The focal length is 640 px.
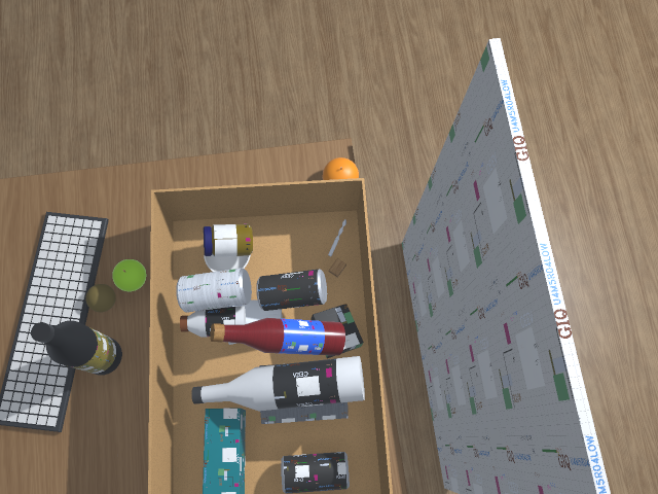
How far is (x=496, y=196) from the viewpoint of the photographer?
121.4cm

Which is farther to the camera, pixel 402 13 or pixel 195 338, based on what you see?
pixel 402 13

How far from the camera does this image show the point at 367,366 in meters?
1.280

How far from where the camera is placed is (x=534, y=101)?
2.514 meters

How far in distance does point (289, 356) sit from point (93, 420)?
398 mm

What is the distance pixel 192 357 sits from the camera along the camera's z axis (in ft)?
4.199

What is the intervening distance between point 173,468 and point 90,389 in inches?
8.91

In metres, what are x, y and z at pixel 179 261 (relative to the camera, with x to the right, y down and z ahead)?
(-0.311, 0.031, 1.335)

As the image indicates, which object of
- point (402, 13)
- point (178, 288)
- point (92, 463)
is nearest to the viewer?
point (178, 288)

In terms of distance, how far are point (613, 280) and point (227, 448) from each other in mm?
1695

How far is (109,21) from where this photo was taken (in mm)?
2586

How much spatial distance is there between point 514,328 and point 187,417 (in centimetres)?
64.8

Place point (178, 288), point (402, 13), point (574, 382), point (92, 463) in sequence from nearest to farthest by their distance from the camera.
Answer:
point (574, 382) < point (178, 288) < point (92, 463) < point (402, 13)

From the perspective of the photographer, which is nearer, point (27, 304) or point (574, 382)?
point (574, 382)

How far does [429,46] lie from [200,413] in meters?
1.858

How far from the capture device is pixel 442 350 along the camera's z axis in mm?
1864

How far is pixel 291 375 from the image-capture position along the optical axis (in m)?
1.099

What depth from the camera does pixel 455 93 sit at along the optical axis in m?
2.519

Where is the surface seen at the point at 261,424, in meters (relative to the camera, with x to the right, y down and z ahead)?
(-0.131, 0.344, 1.245)

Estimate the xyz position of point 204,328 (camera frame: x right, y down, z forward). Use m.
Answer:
(-0.225, 0.147, 1.159)

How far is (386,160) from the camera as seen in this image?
2433 mm

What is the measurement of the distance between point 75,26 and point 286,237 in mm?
1760
